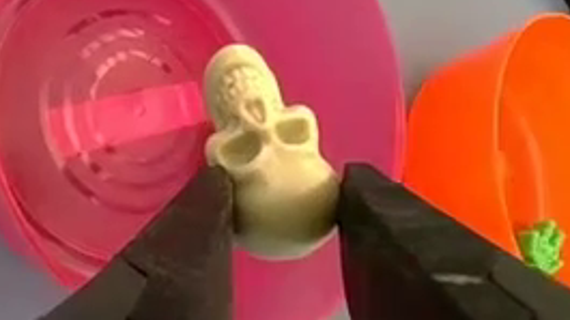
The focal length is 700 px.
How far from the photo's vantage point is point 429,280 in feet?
0.247

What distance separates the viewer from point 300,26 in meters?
0.206

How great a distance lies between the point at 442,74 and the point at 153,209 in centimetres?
13.3

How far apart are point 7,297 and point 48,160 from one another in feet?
0.110

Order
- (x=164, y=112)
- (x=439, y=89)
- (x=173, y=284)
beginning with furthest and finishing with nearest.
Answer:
(x=439, y=89) → (x=164, y=112) → (x=173, y=284)

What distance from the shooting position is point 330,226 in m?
0.112

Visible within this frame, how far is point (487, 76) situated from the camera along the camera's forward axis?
0.244m

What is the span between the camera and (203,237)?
0.080m

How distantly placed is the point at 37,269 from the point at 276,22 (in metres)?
0.098

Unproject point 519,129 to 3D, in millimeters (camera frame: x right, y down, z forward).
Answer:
(101, -14, 318)

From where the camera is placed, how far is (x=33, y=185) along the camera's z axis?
16.6 cm

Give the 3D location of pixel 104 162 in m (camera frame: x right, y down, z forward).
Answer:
(-0.047, 0.000, 0.180)

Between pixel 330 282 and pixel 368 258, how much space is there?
8.5 cm

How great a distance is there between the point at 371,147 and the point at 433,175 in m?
0.057

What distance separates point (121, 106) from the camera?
0.185 metres

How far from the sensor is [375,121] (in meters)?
0.200

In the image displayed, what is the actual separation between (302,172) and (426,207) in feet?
0.078

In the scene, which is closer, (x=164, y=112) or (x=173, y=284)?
(x=173, y=284)

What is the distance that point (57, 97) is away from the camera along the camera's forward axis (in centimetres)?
17.3

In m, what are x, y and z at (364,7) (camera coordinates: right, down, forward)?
(0.022, -0.043, 0.196)

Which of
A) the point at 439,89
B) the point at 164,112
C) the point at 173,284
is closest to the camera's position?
the point at 173,284
